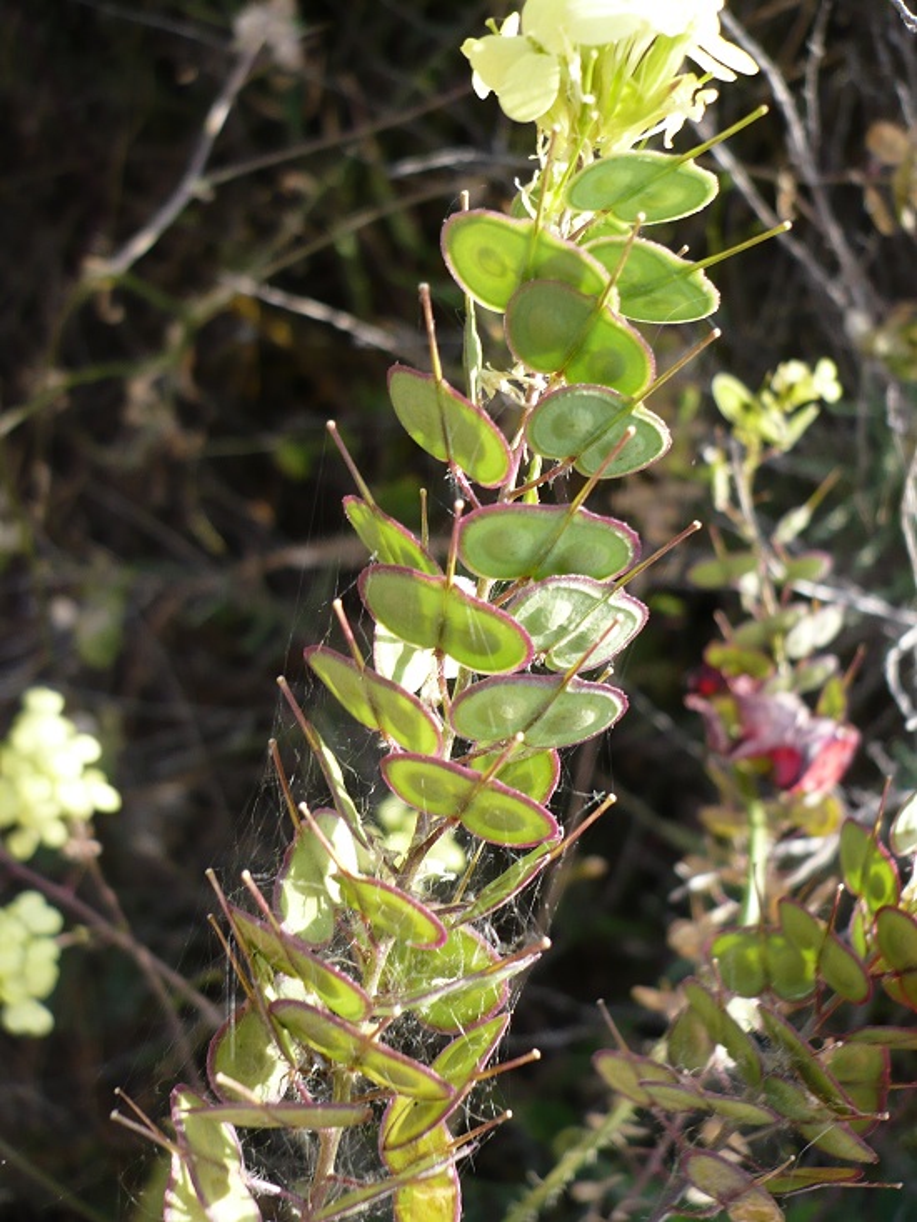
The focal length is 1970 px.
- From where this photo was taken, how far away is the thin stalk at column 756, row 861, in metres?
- 0.176 m
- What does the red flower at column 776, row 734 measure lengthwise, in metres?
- 0.016 m
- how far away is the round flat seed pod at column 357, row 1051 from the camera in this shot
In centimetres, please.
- 12.3 cm
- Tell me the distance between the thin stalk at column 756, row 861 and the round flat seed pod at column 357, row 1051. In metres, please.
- 0.062 m
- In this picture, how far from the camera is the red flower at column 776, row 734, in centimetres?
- 17.8 cm
